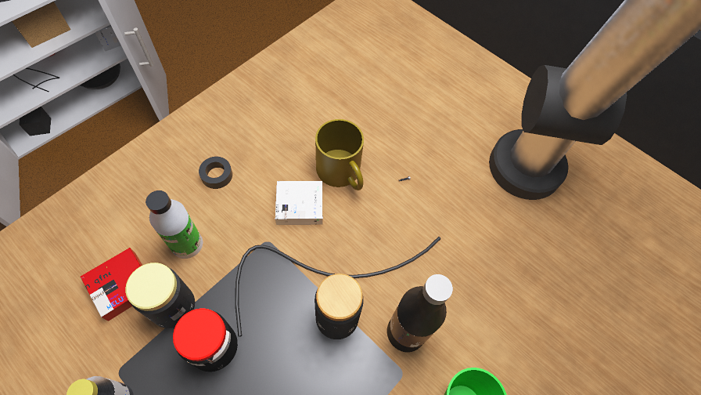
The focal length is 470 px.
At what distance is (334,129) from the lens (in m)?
0.808

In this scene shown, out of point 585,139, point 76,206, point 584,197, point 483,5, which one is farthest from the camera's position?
point 483,5

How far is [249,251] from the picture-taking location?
764 millimetres

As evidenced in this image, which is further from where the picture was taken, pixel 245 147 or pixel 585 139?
pixel 245 147

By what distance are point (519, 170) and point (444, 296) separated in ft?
1.308

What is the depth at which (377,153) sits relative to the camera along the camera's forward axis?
87.0 cm

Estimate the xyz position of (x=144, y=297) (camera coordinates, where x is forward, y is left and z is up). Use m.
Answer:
(0.615, 0.270, -0.131)

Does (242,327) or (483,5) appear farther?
(483,5)

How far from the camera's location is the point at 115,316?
27.84 inches

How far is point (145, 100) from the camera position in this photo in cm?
164.7

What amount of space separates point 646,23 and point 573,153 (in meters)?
0.438

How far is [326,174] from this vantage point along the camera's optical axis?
2.637 ft

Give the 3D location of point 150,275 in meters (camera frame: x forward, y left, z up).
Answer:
(0.629, 0.268, -0.104)

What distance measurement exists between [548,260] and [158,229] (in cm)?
61.9

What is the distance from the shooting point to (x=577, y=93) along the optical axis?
62.4 cm

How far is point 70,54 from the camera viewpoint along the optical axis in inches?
60.33

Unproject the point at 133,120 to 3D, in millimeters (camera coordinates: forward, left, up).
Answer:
(1606, 742, 263)

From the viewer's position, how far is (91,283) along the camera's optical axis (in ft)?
2.308

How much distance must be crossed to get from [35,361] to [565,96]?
0.838m

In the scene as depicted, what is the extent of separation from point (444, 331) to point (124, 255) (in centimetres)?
50.9

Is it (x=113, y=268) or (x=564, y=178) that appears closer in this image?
(x=113, y=268)

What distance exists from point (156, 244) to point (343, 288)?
0.345 metres

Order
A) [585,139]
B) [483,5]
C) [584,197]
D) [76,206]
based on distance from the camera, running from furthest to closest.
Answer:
[483,5] > [584,197] > [76,206] > [585,139]
